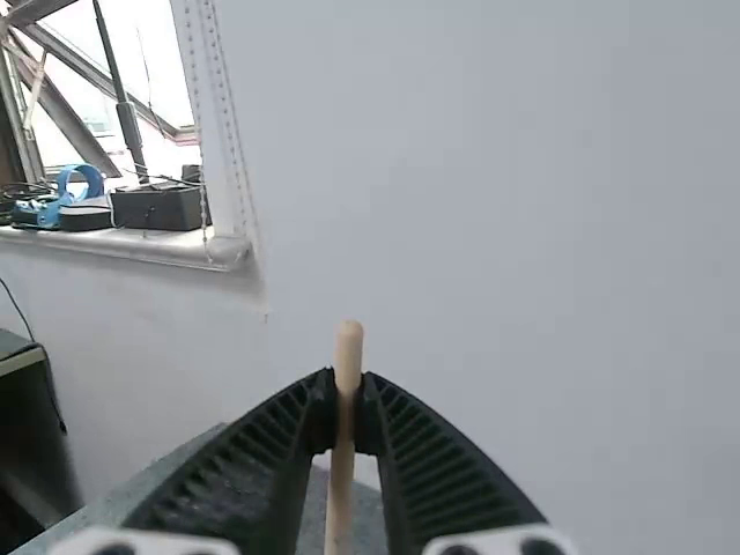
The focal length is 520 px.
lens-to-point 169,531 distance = 75 mm
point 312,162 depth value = 498 mm
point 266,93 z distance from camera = 506 mm
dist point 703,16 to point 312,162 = 323 mm
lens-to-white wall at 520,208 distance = 394 mm
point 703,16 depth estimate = 298 mm
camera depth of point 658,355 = 368 mm
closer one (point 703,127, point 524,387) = point 703,127
